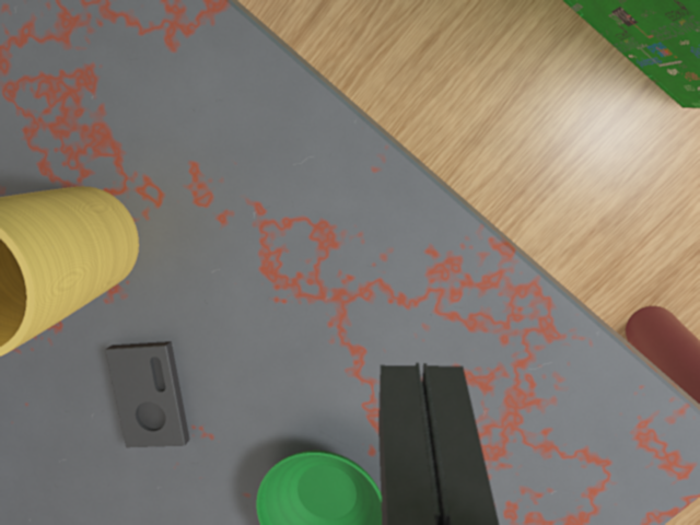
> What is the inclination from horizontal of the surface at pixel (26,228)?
89°
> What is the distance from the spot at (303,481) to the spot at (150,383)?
0.124 m
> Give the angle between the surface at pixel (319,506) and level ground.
0°
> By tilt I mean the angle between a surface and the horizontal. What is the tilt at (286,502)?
36°
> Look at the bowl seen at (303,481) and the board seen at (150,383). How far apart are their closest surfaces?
0.061 m
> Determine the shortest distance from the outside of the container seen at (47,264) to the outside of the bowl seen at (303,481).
0.156 m
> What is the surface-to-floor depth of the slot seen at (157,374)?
0.004 m
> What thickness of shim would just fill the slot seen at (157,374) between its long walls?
0.008 m
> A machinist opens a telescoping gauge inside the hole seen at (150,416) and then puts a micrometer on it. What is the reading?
0.022 m
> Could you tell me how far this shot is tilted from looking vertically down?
16°
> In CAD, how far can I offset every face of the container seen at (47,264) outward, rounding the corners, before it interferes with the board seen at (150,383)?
0.040 m
